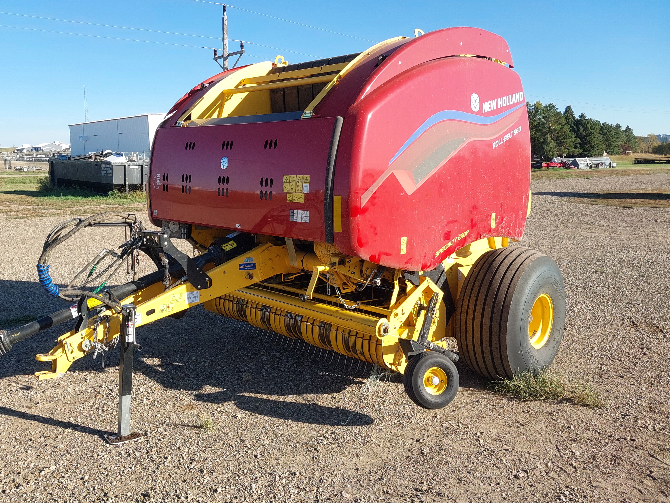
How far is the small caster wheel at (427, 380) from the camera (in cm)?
381.0
